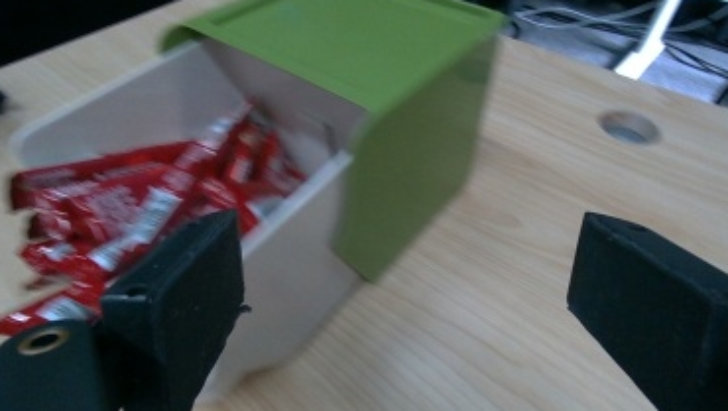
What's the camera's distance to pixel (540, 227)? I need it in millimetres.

In this image, the depth of pixel (540, 227) is roughly 301 mm.

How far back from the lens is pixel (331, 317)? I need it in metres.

Pixel (331, 317) is at a depth of 0.254 m.

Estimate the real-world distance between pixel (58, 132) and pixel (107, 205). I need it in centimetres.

The distance from pixel (58, 132) to pixel (107, 205) is 4.3 cm.

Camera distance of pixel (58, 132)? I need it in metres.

The range from the camera to pixel (58, 132) is 0.207 m.

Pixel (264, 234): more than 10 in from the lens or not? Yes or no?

no

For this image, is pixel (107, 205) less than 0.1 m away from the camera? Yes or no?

no

